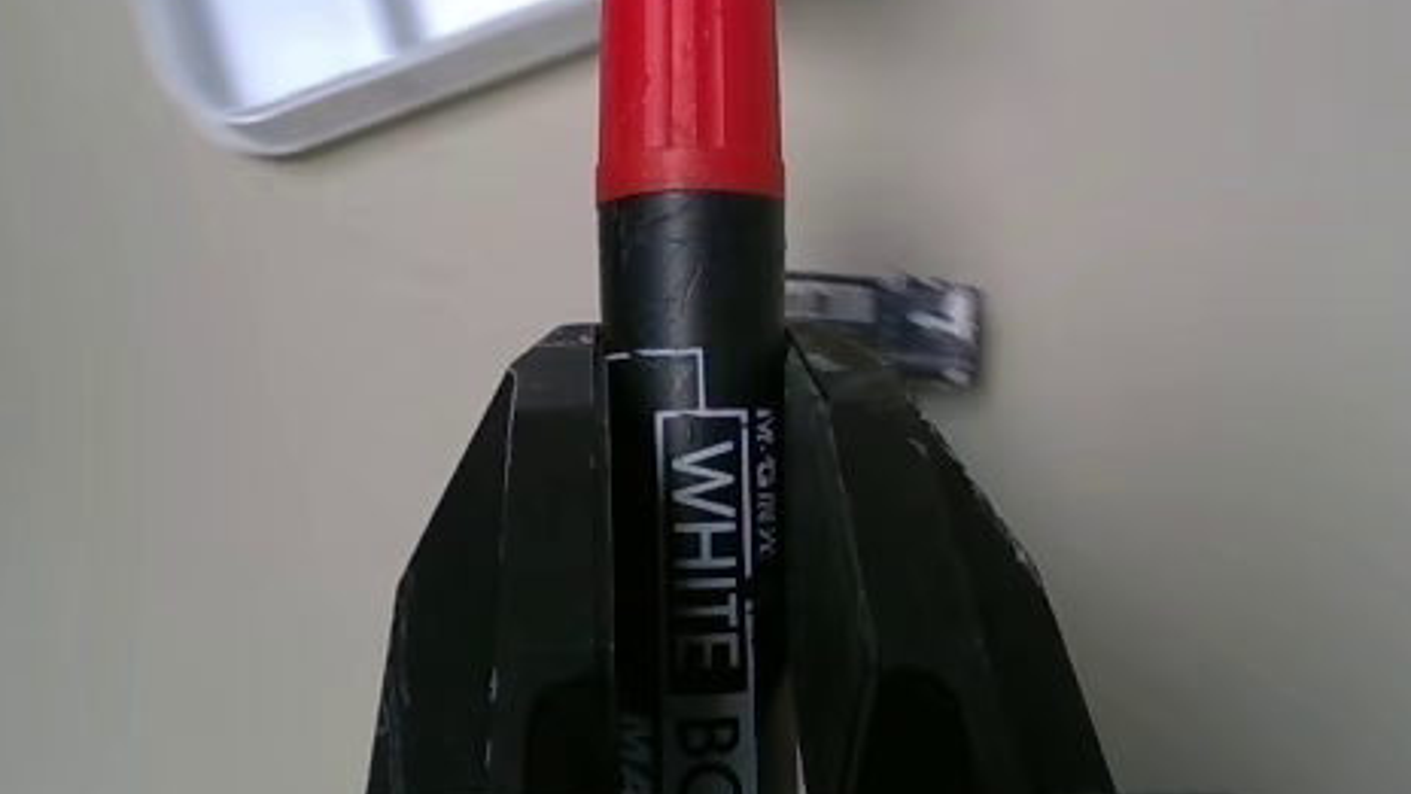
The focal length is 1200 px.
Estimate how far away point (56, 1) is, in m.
0.221
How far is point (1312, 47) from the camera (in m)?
0.192
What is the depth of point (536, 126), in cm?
20.7
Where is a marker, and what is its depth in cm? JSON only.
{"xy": [691, 59], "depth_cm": 11.2}
